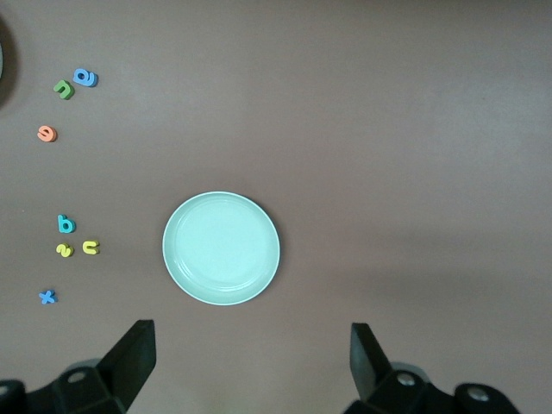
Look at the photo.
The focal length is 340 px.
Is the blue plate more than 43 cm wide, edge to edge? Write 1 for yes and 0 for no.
0
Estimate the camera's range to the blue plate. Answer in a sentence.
Along the camera's viewing axis, the blue plate is 57.9 cm out.
